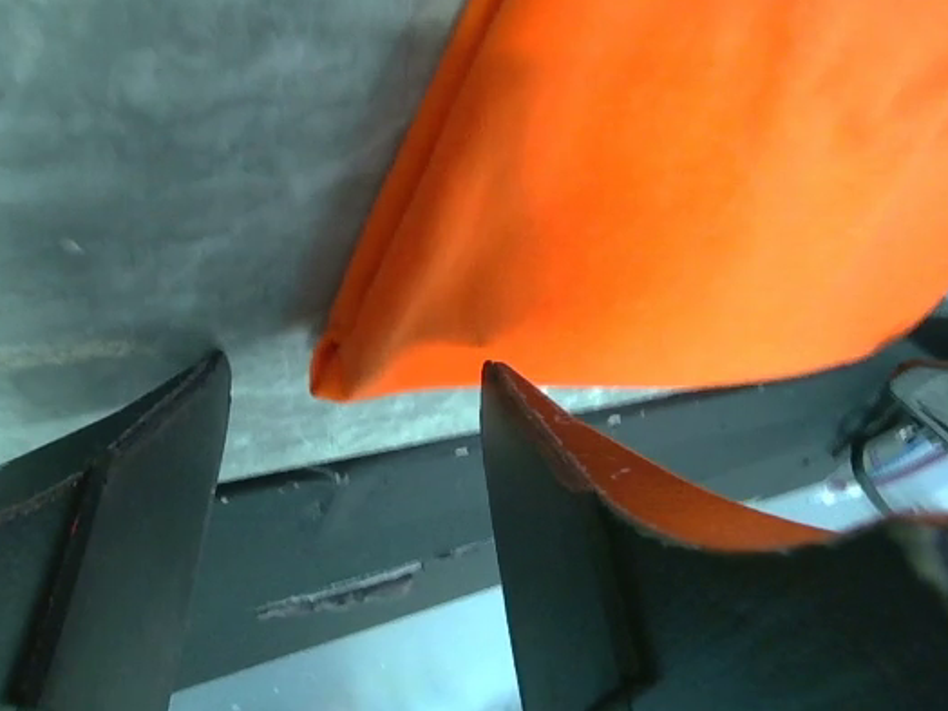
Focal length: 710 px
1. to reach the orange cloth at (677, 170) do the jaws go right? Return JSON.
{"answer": true}
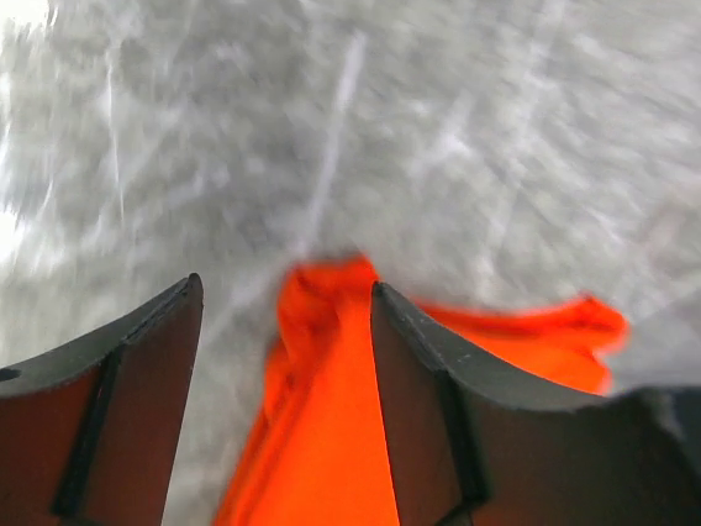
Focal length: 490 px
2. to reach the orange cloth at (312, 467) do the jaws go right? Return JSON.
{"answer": true}
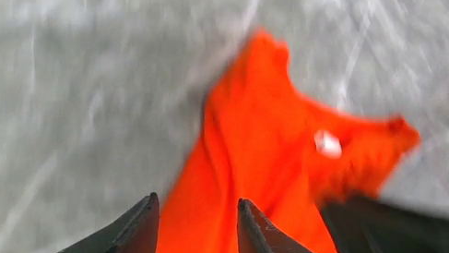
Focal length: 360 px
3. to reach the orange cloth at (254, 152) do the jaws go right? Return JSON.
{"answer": true}
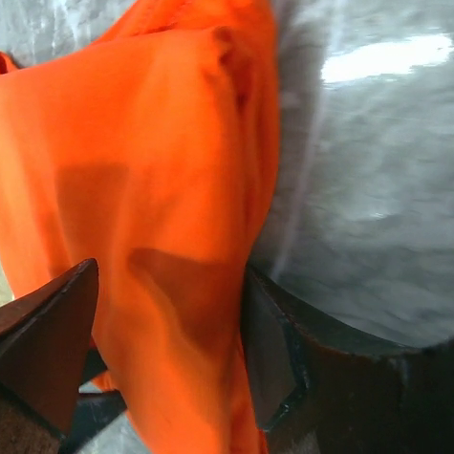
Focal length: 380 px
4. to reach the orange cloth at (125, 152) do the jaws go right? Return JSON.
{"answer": false}
